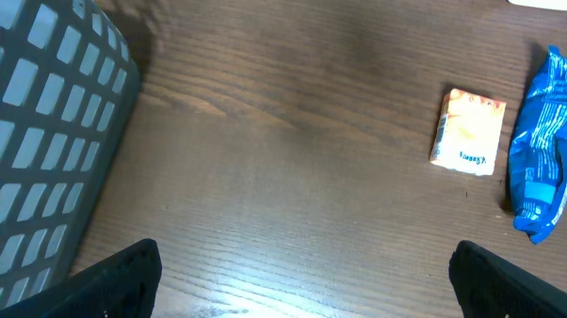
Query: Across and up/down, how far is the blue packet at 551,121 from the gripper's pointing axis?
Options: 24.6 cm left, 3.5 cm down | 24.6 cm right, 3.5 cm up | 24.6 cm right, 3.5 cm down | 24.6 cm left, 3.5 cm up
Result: 24.6 cm right, 3.5 cm down
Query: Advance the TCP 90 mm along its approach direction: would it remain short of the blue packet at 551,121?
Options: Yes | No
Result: Yes
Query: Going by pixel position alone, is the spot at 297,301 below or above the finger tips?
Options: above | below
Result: below
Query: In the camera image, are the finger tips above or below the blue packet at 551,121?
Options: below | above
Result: below
